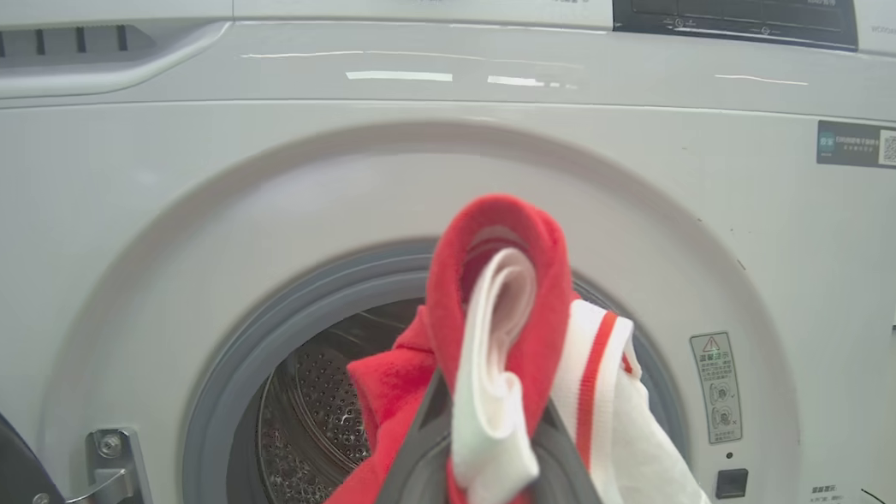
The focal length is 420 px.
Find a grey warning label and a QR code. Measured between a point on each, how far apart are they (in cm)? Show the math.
Grey warning label: at (715, 384), depth ~ 24.7 cm
QR code: at (862, 146), depth ~ 21.4 cm
Difference across the image ~ 14.7 cm
Depth difference = 24.7 - 21.4 = 3.3 cm
Distance = sqrt(difference across the image**2 + depth difference**2) = sqrt(14.7**2 + 3.3**2) = 15.1 cm
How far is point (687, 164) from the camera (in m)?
0.203
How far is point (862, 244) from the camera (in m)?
0.225
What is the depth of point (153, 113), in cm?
16.5
